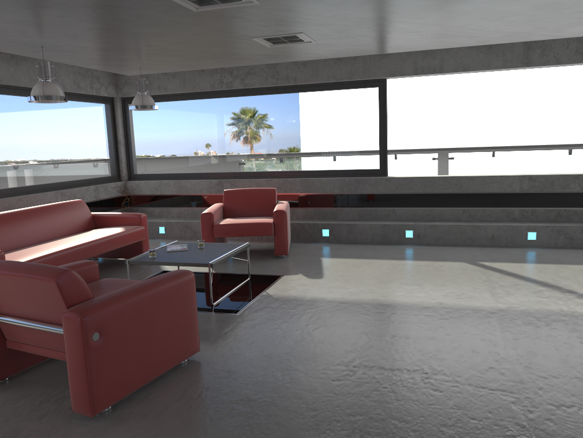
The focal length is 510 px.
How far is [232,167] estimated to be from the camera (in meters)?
8.83

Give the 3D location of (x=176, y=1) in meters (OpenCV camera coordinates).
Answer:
(-0.86, -1.63, 3.83)

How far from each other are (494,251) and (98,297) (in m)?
5.47

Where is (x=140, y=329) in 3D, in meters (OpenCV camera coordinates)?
(-0.96, 0.70, 3.24)

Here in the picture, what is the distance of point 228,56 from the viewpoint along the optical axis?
6357 millimetres

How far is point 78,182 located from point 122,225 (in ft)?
5.84

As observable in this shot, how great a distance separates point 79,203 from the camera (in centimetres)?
704

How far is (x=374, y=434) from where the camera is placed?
9.01ft

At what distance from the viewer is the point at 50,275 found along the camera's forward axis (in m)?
2.95

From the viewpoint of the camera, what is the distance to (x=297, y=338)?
411 cm

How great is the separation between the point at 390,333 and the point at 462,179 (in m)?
4.12

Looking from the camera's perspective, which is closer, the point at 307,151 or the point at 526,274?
the point at 526,274

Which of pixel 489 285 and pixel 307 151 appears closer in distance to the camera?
pixel 489 285

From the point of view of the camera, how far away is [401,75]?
300 inches

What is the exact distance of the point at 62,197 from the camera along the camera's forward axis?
25.5 feet

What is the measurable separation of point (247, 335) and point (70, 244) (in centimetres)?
266

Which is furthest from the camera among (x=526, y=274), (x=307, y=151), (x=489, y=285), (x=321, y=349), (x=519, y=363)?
(x=307, y=151)

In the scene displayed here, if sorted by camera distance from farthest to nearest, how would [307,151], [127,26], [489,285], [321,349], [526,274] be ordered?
[307,151] → [526,274] → [489,285] → [127,26] → [321,349]

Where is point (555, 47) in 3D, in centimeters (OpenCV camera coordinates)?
(359, -233, 697)

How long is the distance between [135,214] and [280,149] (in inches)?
106

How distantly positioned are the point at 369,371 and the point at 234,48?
3998 mm

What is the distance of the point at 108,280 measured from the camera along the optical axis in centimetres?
412
